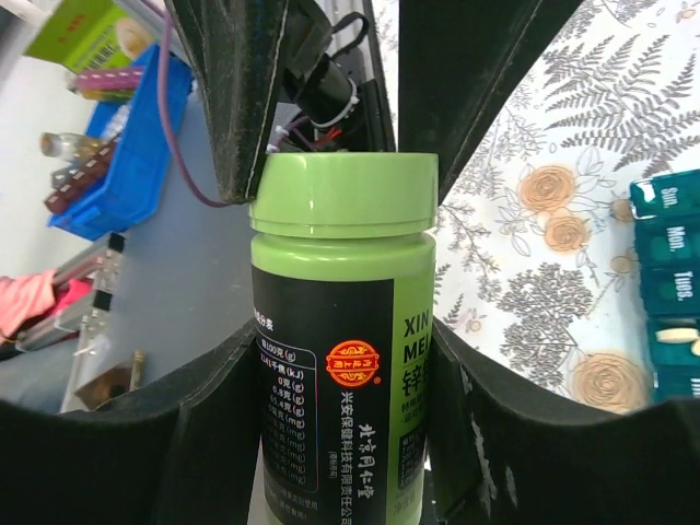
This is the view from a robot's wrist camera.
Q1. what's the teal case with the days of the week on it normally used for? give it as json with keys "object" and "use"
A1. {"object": "teal case with days of the week", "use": "sorting pills by day"}

Q2. Depth reading at pixel <605, 28>?
A2. roughly 342mm

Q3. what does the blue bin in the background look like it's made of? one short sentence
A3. the blue bin looks like it's made of plastic.

Q4. is pixel <408, 136> more distant from the lens than the green bottle at <339, 361>
Answer yes or no.
A4. yes

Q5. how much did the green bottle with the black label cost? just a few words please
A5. can't tell from the photo

